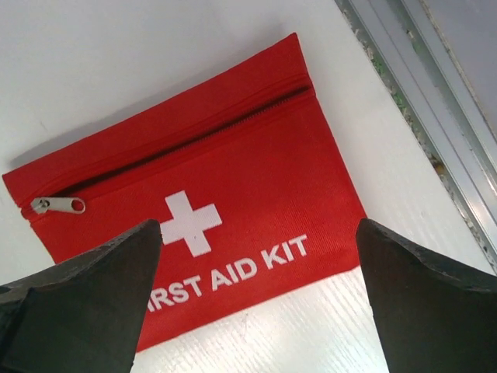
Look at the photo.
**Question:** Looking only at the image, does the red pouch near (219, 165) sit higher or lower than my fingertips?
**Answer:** Higher

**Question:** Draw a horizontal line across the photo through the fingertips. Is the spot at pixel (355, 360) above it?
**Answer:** No

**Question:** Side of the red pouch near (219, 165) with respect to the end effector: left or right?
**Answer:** Left

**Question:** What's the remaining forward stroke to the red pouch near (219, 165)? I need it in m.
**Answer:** About 0.038 m

